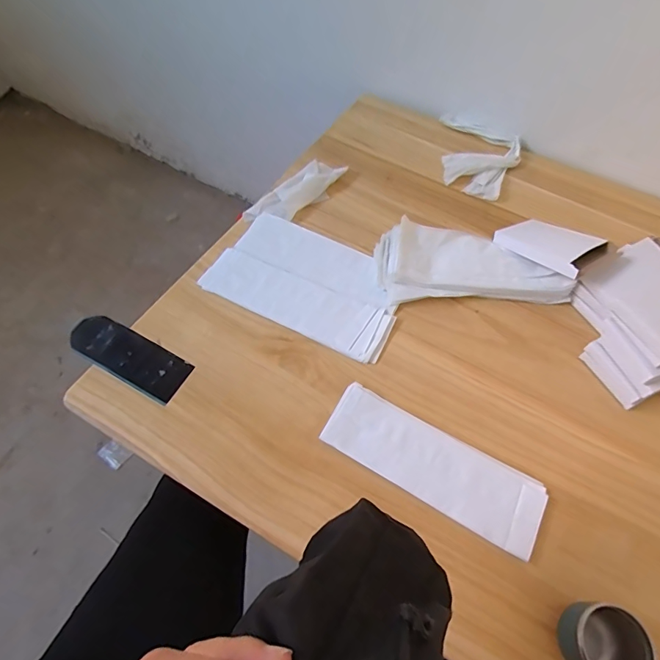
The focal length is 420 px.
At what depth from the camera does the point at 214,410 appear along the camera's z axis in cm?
51.2

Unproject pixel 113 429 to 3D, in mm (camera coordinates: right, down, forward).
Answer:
(-254, 117, 505)

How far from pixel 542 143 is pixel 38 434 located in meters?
1.353

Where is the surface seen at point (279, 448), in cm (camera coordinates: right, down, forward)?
(-5.8, 13.7, 48.8)

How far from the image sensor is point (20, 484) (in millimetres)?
1028

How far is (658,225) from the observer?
68.7 cm

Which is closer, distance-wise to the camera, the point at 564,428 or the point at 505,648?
the point at 505,648

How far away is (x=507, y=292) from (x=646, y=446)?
0.253 metres

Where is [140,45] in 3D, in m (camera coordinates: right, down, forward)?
(-0.490, -0.739, 1.125)

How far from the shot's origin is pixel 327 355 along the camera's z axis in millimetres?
552

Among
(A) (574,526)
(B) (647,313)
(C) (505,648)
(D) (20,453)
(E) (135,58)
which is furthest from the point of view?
(E) (135,58)

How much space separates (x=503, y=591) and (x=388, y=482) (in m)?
0.154

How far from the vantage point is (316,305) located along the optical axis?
59.2 centimetres

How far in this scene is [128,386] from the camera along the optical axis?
1.730 feet

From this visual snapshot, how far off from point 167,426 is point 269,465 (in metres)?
0.133

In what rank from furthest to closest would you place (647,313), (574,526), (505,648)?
(647,313), (574,526), (505,648)

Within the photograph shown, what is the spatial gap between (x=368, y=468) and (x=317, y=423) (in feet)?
0.258

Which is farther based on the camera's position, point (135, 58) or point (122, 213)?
point (122, 213)

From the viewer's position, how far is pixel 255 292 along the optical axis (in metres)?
0.598

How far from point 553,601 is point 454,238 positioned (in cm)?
46.3

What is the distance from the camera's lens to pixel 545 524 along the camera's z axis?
0.447 m

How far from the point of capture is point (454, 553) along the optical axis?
435mm

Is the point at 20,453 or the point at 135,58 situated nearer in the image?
the point at 20,453
